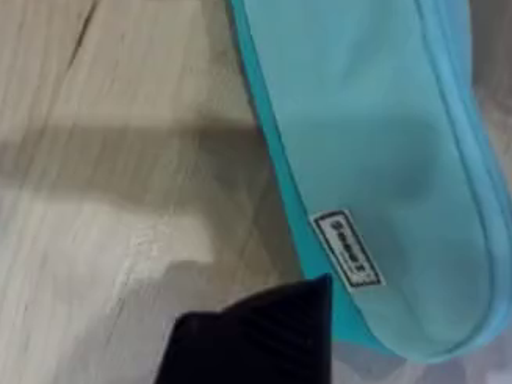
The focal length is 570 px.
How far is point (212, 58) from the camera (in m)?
0.25
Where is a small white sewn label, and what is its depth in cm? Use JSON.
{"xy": [332, 223], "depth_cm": 21.7}
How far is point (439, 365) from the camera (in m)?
0.28
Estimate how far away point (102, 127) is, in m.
0.24
